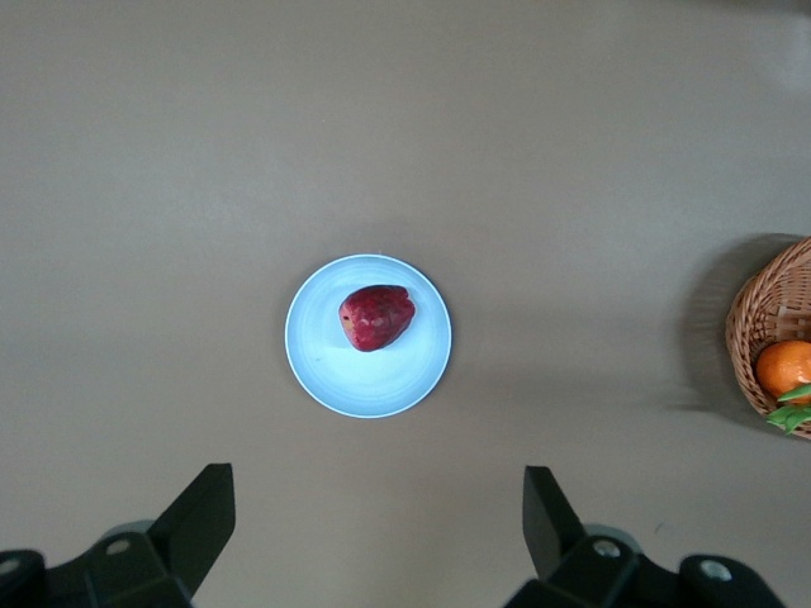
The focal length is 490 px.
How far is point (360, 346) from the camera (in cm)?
53.7
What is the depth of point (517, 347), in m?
0.62
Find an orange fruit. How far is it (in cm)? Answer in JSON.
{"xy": [783, 361], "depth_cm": 56.2}
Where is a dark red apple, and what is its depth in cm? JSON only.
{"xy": [375, 313], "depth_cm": 52.4}
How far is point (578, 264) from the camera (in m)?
0.61
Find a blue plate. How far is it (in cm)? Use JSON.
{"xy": [361, 385], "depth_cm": 61.0}
